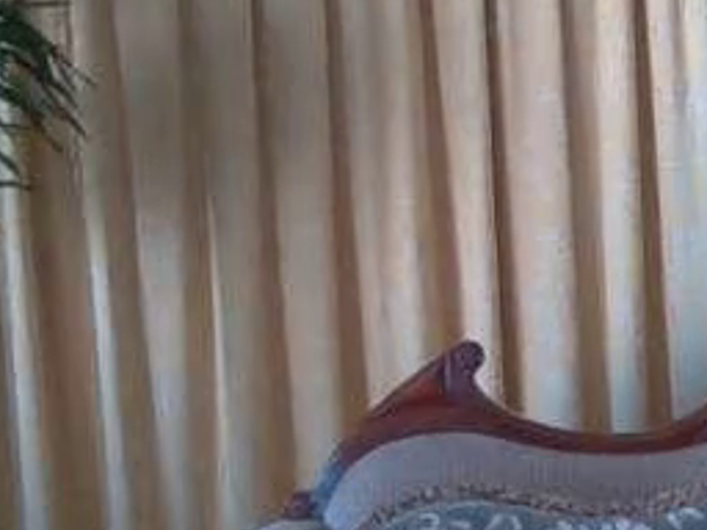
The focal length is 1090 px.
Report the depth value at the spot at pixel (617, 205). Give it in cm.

246.7 centimeters from the camera.

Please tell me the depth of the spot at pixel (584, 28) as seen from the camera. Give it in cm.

Approximately 246.5 centimeters.

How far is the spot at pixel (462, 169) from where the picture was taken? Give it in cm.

251.3 centimeters from the camera.

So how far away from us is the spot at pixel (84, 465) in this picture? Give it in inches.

About 104.1 inches.

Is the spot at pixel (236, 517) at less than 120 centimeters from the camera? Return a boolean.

false

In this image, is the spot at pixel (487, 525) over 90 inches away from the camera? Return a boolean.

false

